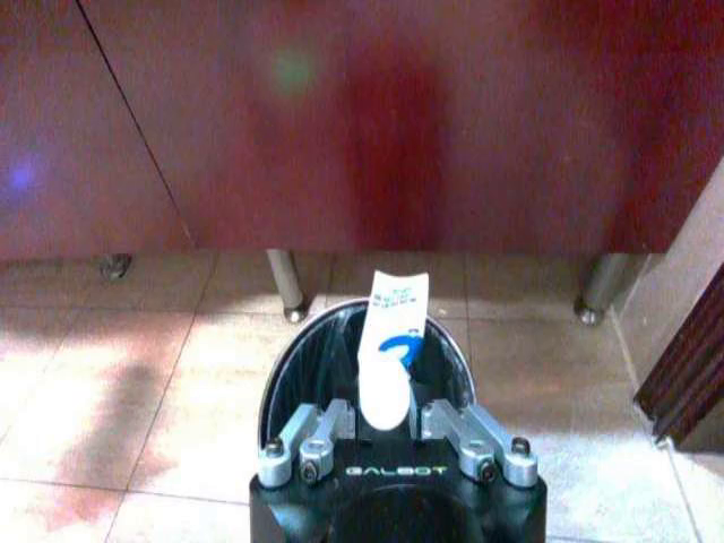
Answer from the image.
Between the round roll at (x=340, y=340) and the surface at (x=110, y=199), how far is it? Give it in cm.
Not in view
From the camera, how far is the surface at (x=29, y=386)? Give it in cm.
Approx. 77.6 centimetres
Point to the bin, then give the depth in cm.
(x=296, y=372), 44.0 centimetres
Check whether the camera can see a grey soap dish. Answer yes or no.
No
